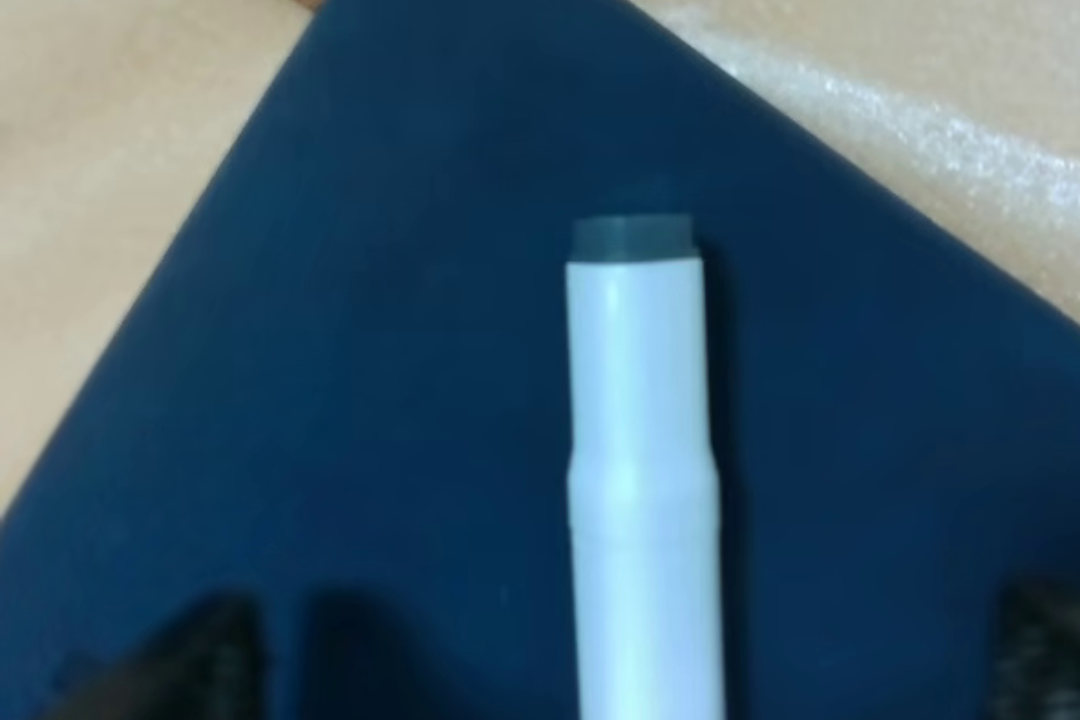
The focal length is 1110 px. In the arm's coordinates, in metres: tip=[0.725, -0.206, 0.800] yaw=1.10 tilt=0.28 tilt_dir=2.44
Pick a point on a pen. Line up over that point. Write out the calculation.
Pen: pixel (638, 525)
Going straight down, the gripper lands at: (595, 608)
Error right in the image ≈ 0.005 m
Error up in the image ≈ 0.009 m
Image right, in the arm's axes = (cos(yaw), sin(yaw)) = (cos(1.10), sin(1.10)) = (0.454, 0.891)
Image up, in the arm's axes = (-sin(yaw), cos(yaw)) = (-0.891, 0.454)
Move = error right · image right + error up · image up = 0.005 · (0.454, 0.891) + 0.009 · (-0.891, 0.454) = (-0.006, 0.009) m
New position = tip + move = (0.725, -0.206) + (-0.006, 0.009) = (0.719, -0.197) m
Distance to move = √((-0.006)² + 0.009²) = 0.011 m
Lined up before the move (within 0.02 m)? 0.011 < 0.02, so yes
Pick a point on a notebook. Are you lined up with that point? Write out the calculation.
Notebook: pixel (368, 397)
Going straight down, the gripper lands at: (595, 608)
Error right in the image ≈ -0.028 m
Error up in the image ≈ 0.023 m
Image right, in the arm's axes = (cos(yaw), sin(yaw)) = (cos(1.10), sin(1.10)) = (0.454, 0.891)
Image up, in the arm's axes = (-sin(yaw), cos(yaw)) = (-0.891, 0.454)
Move = error right · image right + error up · image up = -0.028 · (0.454, 0.891) + 0.023 · (-0.891, 0.454) = (-0.033, -0.015) m
New position = tip + move = (0.725, -0.206) + (-0.033, -0.015) = (0.692, -0.221) m
Distance to move = √((-0.033)² + (-0.015)²) = 0.036 m
Lined up (within 0.02 m)? 0.036 ≥ 0.02, so no
